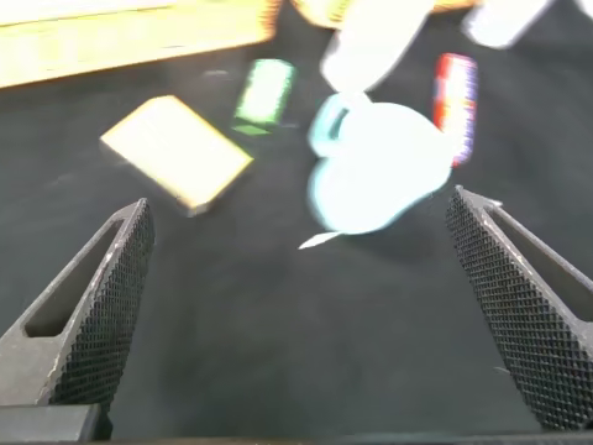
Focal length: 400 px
- What's the range from the camera to point column 492, row 362 (millimeters)? A rough figure will do.
- About 352 millimeters.
- What's the range from the camera to point column 305, row 103 (millimeters)? A rough figure will do.
- About 412 millimeters.
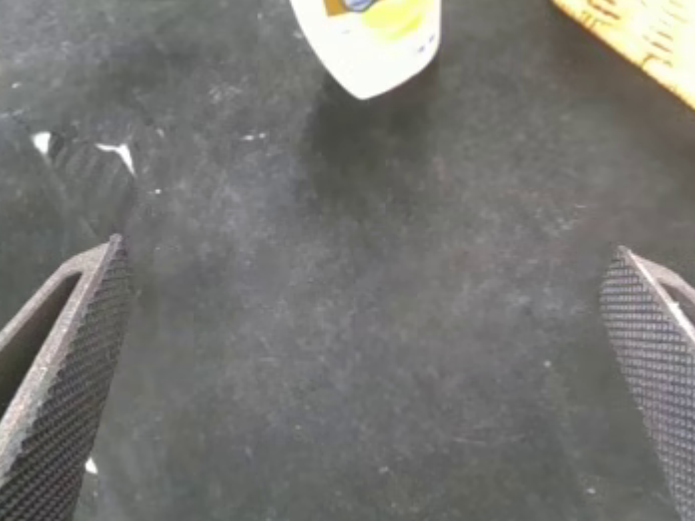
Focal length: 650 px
- What's the range from the camera to point column 208, row 282 (millimeters)? A rough figure will do.
- About 261 millimeters.
- What's the range from the camera to point column 438, row 292 (millimeters)? A rough figure will do.
- About 248 millimeters.
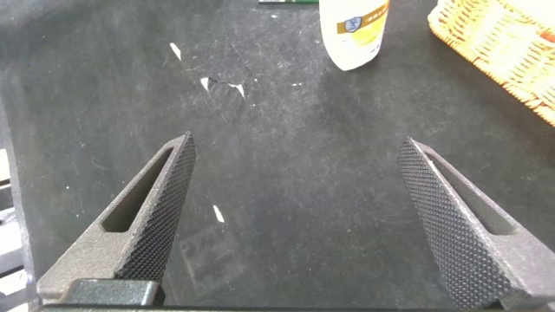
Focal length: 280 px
- What's the range from the camera to point column 451, row 24 (millimeters)? A rough figure will do.
- About 253 millimeters.
- What's the range from the camera to point column 45, row 25 (millimeters)? A rough figure will do.
- About 398 millimeters.
